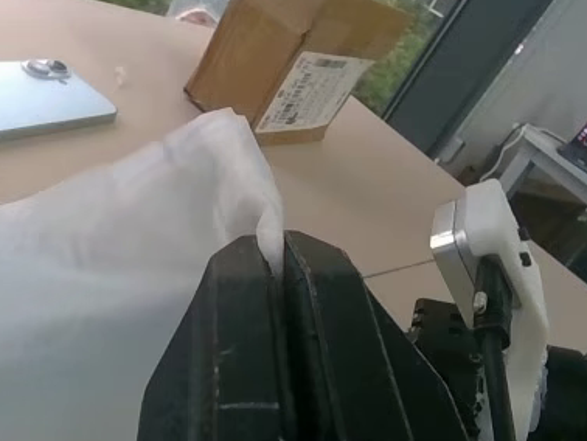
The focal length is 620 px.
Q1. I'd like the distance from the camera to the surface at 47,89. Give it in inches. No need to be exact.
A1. 15 inches.

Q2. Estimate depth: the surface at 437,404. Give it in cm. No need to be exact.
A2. 6 centimetres.

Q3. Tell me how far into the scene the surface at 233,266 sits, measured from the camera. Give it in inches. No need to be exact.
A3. 3 inches.

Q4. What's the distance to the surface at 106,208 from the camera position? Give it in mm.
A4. 120 millimetres.

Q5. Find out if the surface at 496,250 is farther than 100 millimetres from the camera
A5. Yep.

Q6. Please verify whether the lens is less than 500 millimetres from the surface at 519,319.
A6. Yep.

